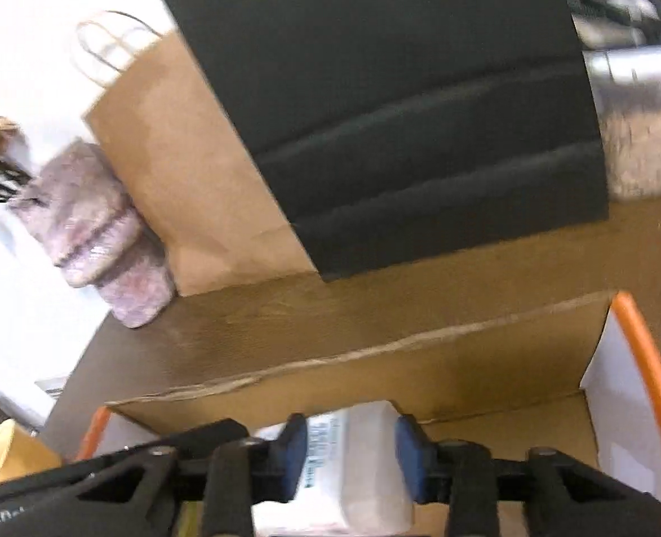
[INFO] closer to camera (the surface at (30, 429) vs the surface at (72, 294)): the surface at (72, 294)
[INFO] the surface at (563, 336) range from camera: 16.6 cm
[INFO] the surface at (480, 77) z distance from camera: 23.8 cm
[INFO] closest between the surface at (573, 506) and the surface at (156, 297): the surface at (573, 506)
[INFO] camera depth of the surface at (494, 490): 6.8 cm
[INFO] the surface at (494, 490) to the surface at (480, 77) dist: 24.7 cm
